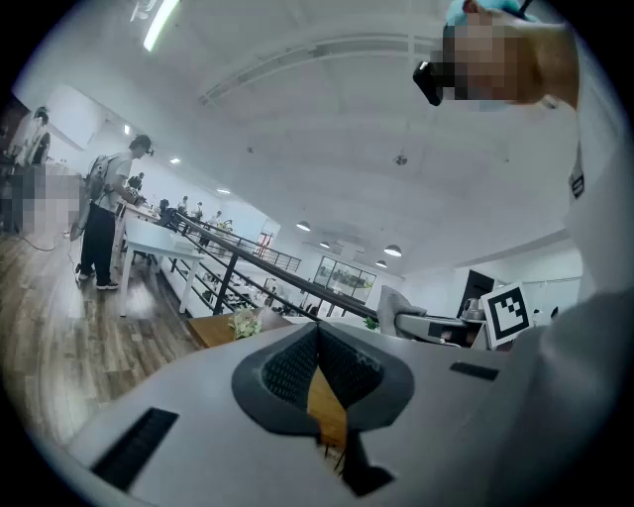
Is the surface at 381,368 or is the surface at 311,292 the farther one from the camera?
surface at 311,292
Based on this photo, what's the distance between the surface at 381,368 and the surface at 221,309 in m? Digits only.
1.84
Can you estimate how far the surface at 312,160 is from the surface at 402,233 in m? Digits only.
3.32
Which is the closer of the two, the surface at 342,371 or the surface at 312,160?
surface at 342,371
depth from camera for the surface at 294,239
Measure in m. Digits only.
6.61
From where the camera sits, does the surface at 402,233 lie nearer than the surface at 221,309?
nope
